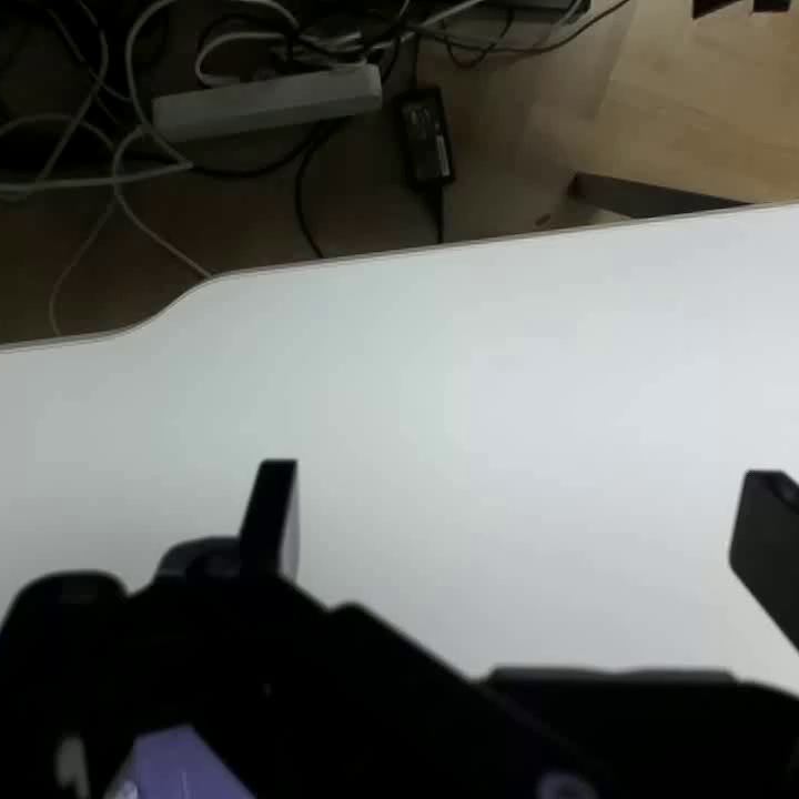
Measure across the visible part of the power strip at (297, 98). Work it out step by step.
Physical size ≈ 36.1 cm
Edges: (153, 122), (381, 85)
Size in pixels = sqrt((381 - 153)^2 + (122 - 85)^2) = 231 px
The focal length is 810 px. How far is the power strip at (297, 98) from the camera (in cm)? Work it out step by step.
Depth = focal length * physical size / size in pixels = 810 * 36.1 / 231 = 126.6 cm
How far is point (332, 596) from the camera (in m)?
0.597
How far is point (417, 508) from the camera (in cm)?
57.6
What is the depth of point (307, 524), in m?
0.578
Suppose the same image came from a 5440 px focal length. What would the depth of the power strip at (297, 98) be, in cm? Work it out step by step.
Depth = focal length * physical size / size in pixels = 5440 * 36.1 / 231 = 850.1 cm
